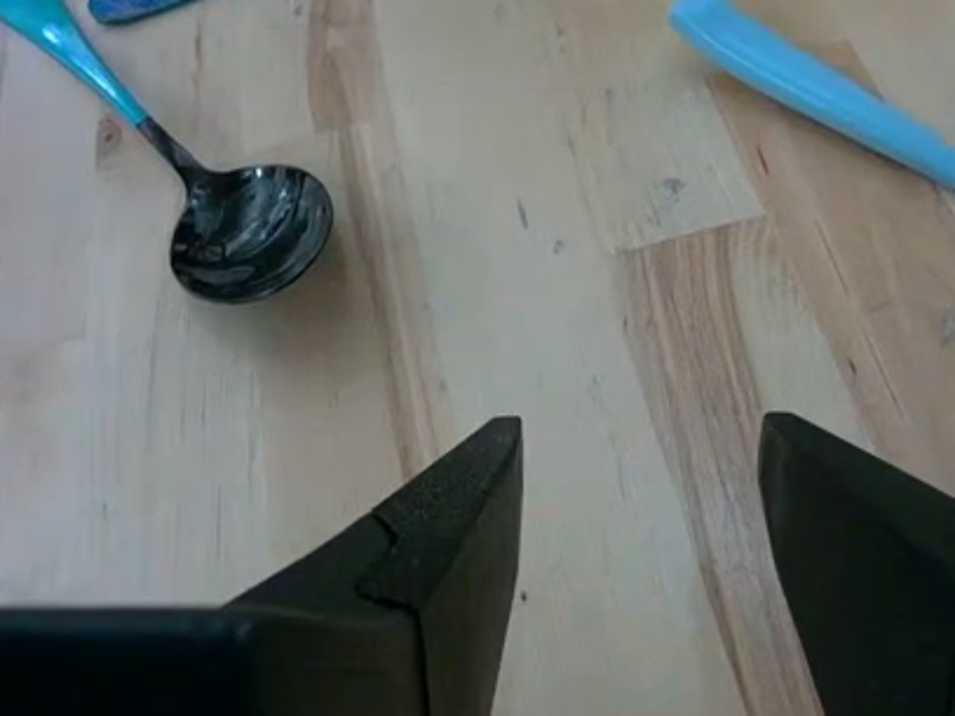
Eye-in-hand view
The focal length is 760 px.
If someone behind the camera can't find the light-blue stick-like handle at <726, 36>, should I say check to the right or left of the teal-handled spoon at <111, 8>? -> right
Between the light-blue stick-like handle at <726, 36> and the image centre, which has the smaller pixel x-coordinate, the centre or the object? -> the centre
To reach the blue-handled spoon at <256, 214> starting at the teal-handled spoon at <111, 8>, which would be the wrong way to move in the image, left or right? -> left
